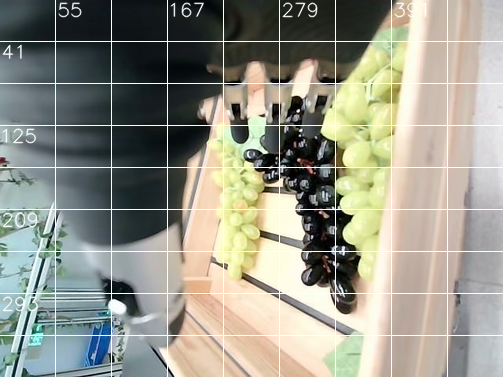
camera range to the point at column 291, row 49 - 6.6 centimetres
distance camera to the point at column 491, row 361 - 14.9 centimetres
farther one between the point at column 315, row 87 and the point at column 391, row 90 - the point at column 391, row 90
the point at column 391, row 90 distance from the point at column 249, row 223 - 21.3 centimetres
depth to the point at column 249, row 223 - 33.7 centimetres
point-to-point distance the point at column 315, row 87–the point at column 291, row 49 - 5.9 centimetres
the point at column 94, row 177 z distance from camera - 5.3 centimetres
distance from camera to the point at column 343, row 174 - 23.2 centimetres
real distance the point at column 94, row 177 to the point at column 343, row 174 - 22.1 centimetres
